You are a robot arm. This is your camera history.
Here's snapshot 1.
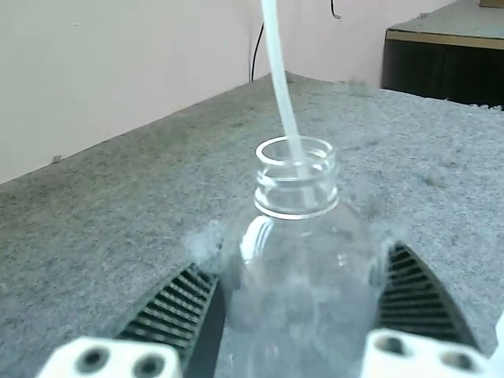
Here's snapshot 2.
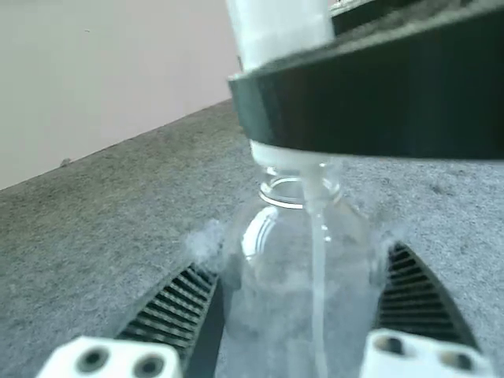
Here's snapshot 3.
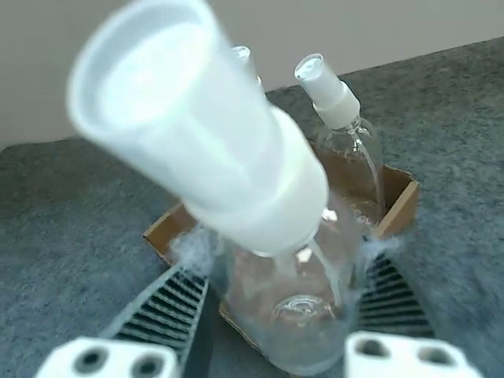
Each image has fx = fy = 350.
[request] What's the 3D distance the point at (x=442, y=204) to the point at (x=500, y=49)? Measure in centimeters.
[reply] Roughly 21.8 cm.
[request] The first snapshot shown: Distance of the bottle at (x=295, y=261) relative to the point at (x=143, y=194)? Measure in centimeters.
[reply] Straight line: 31.5 cm.
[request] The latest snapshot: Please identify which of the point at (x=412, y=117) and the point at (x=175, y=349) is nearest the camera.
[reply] Should be the point at (x=175, y=349).
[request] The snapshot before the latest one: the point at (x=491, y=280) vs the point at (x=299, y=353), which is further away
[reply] I think the point at (x=491, y=280).
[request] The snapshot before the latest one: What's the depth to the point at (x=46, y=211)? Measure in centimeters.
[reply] Around 38.7 cm.
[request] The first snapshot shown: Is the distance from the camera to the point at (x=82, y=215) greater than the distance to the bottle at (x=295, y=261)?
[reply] Yes
